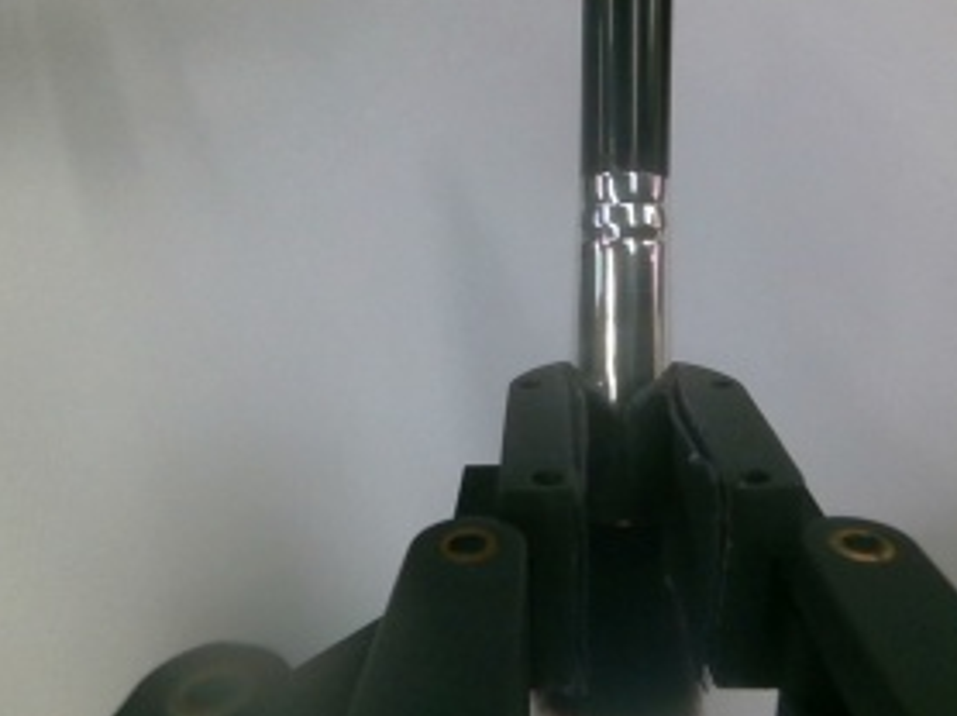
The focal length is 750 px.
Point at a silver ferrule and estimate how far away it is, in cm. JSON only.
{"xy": [621, 253], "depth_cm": 8.3}
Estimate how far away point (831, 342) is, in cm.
20.3
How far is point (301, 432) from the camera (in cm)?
20.3
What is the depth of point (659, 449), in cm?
8.7
